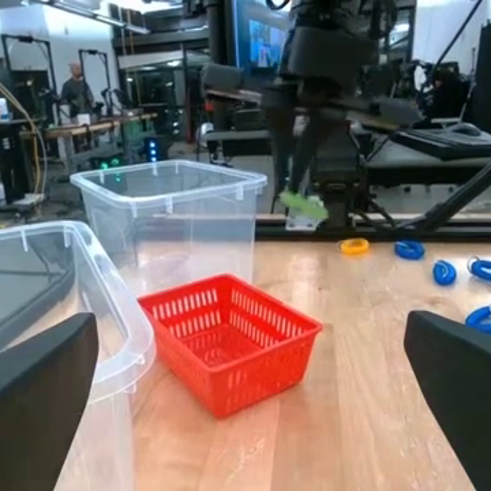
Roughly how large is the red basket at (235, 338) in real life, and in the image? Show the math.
Physical size: about 12.3 cm
Opposite edges: (165, 363), (301, 313)
Size in the image = sqrt((301 - 165)^2 + (363 - 313)^2) = 145 px
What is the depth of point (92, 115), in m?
4.094
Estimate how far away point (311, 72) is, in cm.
31.9
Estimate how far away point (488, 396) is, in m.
0.079
